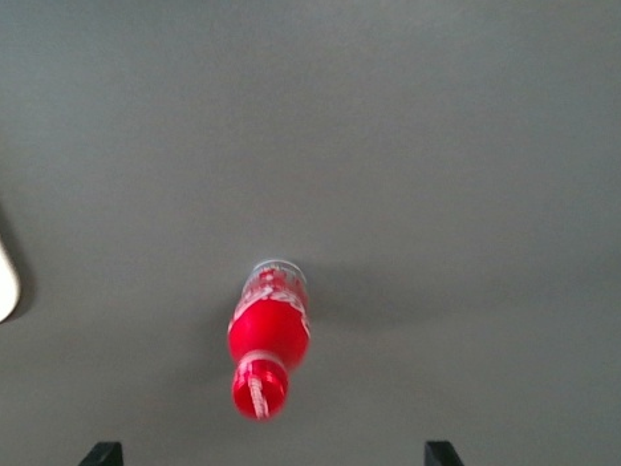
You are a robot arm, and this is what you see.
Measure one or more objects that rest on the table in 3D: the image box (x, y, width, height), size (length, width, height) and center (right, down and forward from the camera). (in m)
red plastic bottle: [228, 260, 82, 160], [0.045, 0.039, 0.179], [-0.024, 0.052, 0.327] m

